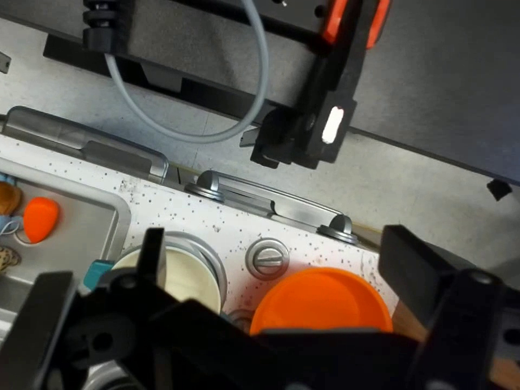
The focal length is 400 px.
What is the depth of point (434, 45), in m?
0.227
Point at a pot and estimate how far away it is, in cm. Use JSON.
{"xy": [192, 273], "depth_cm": 42.9}
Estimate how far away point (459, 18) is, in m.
0.225
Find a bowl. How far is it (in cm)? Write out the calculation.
Pixel: (322, 298)
Endpoints: (261, 300), (382, 299)
Apparent span = √((382 − 261)² + (300 − 299)²) = 121 px
Real span ≈ 13.1 cm
Distance = focal length × real span / apparent span = 400 × 13.1 / 121 = 43.3 cm
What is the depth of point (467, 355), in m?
0.074
